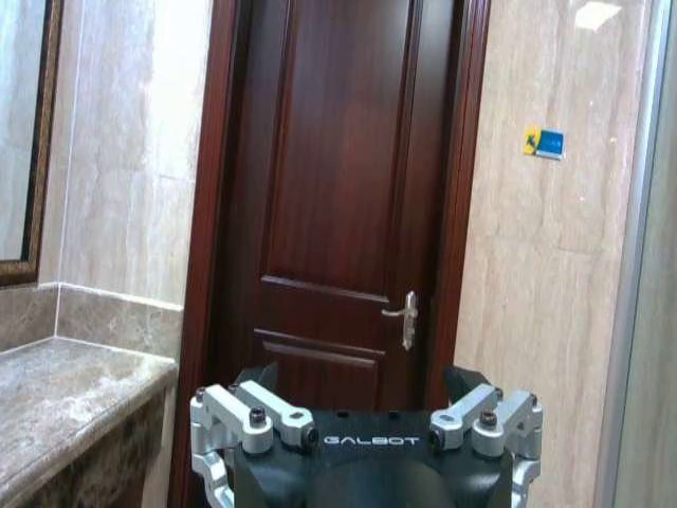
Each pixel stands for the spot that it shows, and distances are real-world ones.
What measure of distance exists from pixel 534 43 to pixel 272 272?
0.987 m

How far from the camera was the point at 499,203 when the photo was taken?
1054 millimetres

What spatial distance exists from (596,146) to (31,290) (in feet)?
5.461

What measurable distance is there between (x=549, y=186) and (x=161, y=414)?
1275 mm

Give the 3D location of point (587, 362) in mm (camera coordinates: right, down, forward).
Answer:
(752, 245, 1061)

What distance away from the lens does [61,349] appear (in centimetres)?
92.6

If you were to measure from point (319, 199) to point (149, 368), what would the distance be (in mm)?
622

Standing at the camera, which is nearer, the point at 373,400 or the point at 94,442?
the point at 94,442

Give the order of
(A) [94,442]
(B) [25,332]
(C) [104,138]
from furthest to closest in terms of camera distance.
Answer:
(C) [104,138] → (B) [25,332] → (A) [94,442]

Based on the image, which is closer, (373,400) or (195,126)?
(195,126)

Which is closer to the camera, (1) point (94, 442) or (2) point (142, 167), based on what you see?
(1) point (94, 442)

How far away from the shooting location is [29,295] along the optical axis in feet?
2.949

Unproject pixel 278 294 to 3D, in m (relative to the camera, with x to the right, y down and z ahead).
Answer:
(-0.221, 0.092, 1.127)

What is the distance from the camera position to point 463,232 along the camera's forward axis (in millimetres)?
1027

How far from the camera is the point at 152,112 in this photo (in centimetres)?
103.1

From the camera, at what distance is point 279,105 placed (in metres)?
1.127

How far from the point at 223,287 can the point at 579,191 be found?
3.770 ft

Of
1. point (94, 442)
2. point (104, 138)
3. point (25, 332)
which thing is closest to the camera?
point (94, 442)

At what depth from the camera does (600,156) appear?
3.498 ft

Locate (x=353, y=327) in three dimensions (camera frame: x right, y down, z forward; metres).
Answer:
(0.027, 0.174, 1.134)

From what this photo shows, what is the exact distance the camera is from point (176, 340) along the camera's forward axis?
1007 millimetres

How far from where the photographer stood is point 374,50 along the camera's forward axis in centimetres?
113.9

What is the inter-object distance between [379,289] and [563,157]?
25.62 inches
